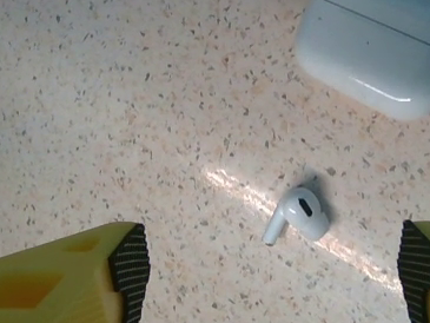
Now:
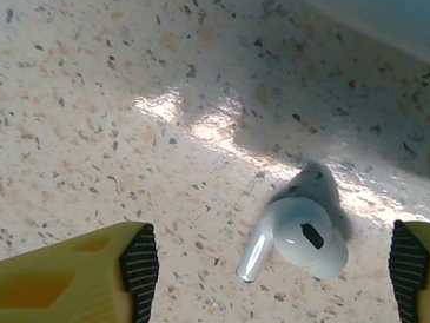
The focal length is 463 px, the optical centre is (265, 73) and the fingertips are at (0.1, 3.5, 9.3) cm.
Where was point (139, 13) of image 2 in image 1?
[221, 77]
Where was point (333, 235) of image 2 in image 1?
[320, 213]
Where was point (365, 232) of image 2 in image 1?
[341, 216]
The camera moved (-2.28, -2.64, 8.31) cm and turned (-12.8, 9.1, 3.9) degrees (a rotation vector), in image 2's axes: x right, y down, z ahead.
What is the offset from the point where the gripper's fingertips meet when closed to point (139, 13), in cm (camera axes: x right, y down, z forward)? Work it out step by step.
In image 1: (221, 77)
Lens distortion: small
Without the rotation = (221, 77) rotated by (12.8, -9.1, -3.9) degrees = (140, -24)
Parallax in y = -24 − 13 = -37 px
Pixels from centre = -24 − 73 = -97 px
Depth = (focal length × move down − pixels from centre × move ahead) / parallax = (463 × (-2.64) − (-97) × 8.31) / (-37) = (-1222.32 − (-806.07)) / (-37) = -416.25 / (-37) = 11.2 cm
Right of the camera = (x − centre x) × depth / focal length = (139 − 265) × 11.2 / 463 = -3.0 cm
Down from the camera = (y − centre y) × depth / focal length = (13 − 73) × 11.2 / 463 = -1.5 cm
Offset = (right, down, depth) − fingertips = (-3.0, -1.5, 11.2) − (0.1, 3.5, 9.3) = (-3.1, -5.0, 1.9) cm
If I closed now, would that point be between the fingertips? no
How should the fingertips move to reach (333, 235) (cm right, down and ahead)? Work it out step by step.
In image 1: (320, 213)
Lens distortion: small
Without the rotation = (320, 213) rotated by (12.8, -9.1, -3.9) degrees = (251, 103)
Parallax in y = 103 − 235 = -132 px
Pixels from centre = 103 − 73 = 30 px
Depth = (focal length × move down − pixels from centre × move ahead) / parallax = (463 × (-2.64) − 30 × 8.31) / (-132) = (-1222.32 − 249.3) / (-132) = -1471.62 / (-132) = 11.1 cm
Right of the camera = (x − centre x) × depth / focal length = (333 − 265) × 11.1 / 463 = 1.6 cm
Down from the camera = (y − centre y) × depth / focal length = (235 − 73) × 11.1 / 463 = 3.9 cm
Offset = (right, down, depth) − fingertips = (1.6, 3.9, 11.1) − (0.1, 3.5, 9.3) = (1.5, 0.4, 1.8) cm
If I closed now, would that point be between the fingertips? maybe
